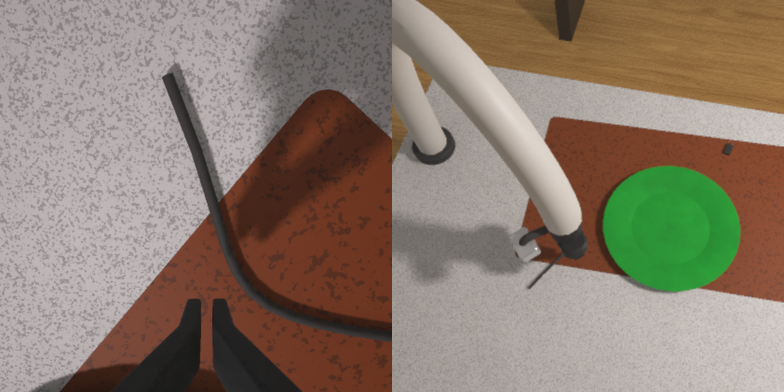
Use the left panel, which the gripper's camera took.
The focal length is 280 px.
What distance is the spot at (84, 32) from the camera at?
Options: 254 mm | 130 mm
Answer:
130 mm
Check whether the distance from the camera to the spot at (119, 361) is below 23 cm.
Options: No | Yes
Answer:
Yes
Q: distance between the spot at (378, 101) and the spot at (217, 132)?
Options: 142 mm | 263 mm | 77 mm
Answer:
77 mm
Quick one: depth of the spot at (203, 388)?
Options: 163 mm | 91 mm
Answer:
163 mm
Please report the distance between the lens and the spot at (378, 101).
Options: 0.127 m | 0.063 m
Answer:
0.127 m
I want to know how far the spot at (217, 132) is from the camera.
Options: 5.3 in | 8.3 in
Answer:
5.3 in
